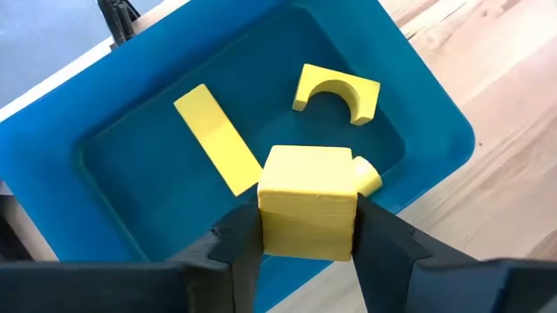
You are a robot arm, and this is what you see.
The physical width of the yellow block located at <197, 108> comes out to 3cm.
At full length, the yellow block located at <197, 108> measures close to 9cm.
